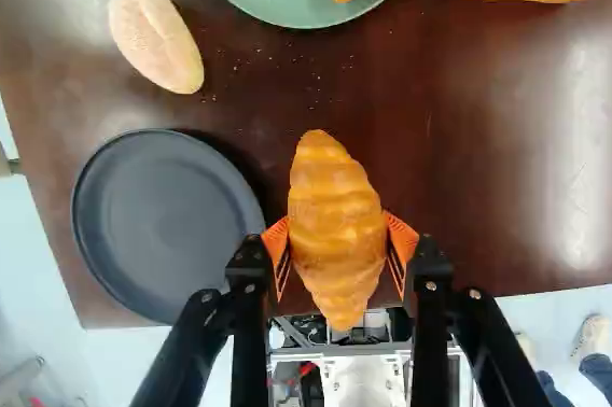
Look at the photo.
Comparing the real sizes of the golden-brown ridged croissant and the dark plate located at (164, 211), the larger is the dark plate.
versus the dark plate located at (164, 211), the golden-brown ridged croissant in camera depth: closer
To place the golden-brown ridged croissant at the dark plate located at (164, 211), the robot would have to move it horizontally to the left in the image.
